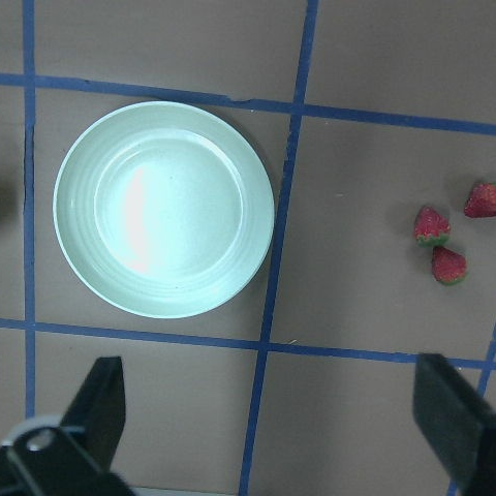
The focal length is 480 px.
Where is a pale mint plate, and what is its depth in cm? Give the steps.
Position in the image: (163, 206)
Edge pixels: (52, 210), (274, 210)
Apparent span = 274 − 52 = 222 px
Physical span ≈ 19.6 cm
Depth = focal length × physical span / apparent span = 480 × 19.6 / 222 = 42.4 cm
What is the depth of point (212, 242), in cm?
45.6
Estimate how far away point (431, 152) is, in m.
0.444
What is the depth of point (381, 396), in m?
0.518
